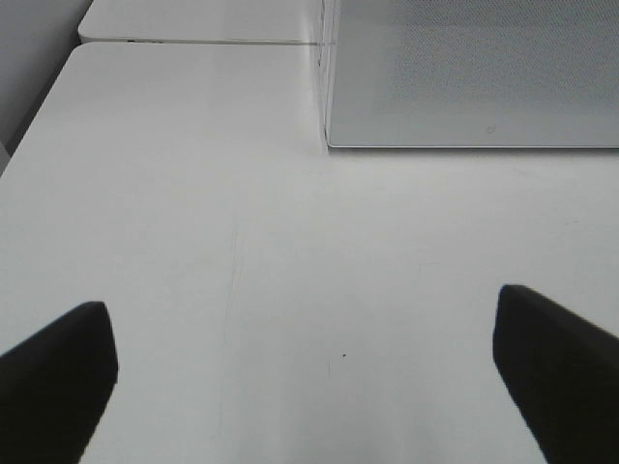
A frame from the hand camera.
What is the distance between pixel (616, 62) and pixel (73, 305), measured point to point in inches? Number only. 18.1
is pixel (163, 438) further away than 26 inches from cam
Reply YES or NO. NO
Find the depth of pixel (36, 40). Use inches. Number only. 22.2
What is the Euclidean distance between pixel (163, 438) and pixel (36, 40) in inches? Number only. 19.5
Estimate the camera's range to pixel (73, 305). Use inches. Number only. 13.5
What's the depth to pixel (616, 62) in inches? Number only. 15.3
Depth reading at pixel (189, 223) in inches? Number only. 15.7
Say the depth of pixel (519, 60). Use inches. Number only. 15.2
